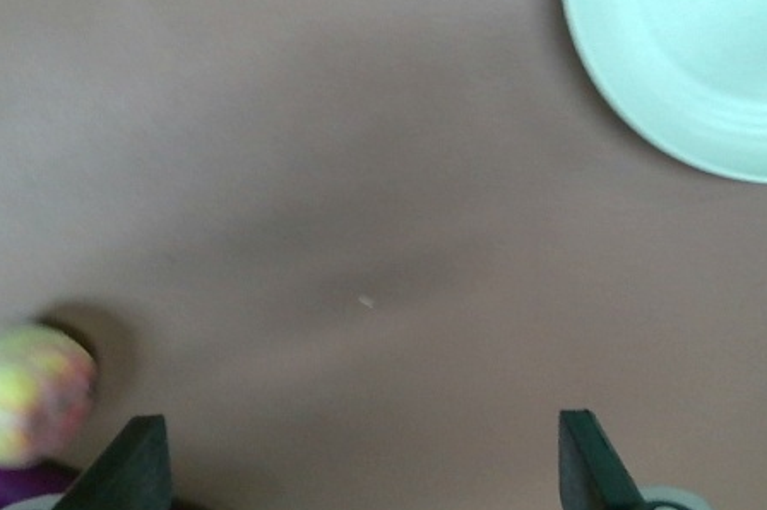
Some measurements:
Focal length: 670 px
> Which side of the frame, right or left, is free of the ribbed fruit located at (21, 392)?
right
> Which direction of camera yaw, left or right, would take the ribbed fruit located at (21, 392) farther from the middle of the image?
right
